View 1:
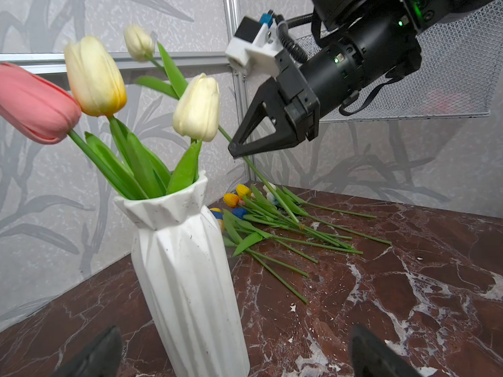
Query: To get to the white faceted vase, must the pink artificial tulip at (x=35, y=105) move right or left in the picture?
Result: Right
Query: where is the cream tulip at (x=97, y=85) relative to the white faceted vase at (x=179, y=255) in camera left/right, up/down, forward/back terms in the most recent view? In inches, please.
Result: Left: 1.8 in, then up: 4.2 in, then back: 1.0 in
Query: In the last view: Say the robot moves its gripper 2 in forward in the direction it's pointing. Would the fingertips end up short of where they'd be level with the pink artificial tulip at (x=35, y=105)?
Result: Yes
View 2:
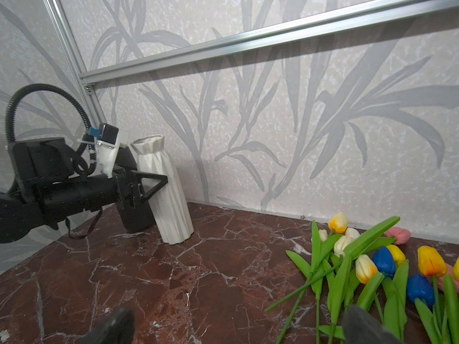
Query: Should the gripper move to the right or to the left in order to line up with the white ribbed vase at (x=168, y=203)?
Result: Left
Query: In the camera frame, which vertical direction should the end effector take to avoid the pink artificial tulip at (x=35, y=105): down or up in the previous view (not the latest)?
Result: Down
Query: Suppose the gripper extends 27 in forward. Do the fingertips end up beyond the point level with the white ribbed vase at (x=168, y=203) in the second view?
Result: Yes
